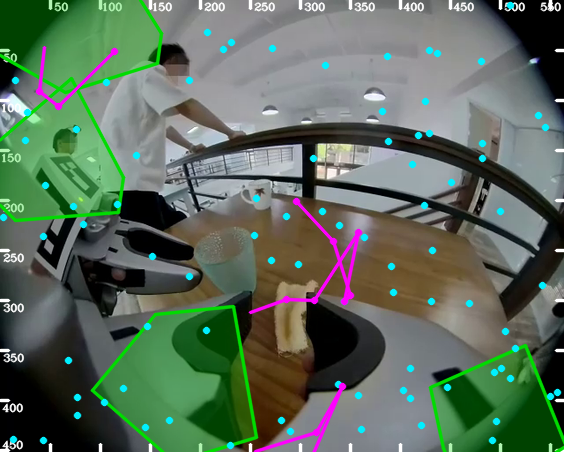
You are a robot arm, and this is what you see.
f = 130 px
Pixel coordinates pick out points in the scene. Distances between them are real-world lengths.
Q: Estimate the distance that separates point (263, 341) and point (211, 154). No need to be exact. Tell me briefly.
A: Approximately 1.09 meters.
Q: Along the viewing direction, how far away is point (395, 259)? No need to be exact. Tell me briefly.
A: 0.22 meters, roughly.
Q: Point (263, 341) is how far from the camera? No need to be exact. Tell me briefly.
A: It's 0.14 meters away.
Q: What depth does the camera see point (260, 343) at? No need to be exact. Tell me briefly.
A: Approximately 0.14 meters.
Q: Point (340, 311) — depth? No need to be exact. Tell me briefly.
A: It's 0.07 meters away.
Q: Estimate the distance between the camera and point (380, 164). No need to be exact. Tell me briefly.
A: 1.38 meters or so.
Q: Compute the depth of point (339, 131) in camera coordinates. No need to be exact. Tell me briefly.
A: About 0.40 meters from the camera.
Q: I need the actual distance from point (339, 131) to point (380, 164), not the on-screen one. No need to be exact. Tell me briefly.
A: Estimated: 1.52 meters.
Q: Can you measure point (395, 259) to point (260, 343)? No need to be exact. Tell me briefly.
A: That's roughly 0.29 meters.
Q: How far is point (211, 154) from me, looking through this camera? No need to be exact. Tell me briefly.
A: About 0.84 meters from the camera.
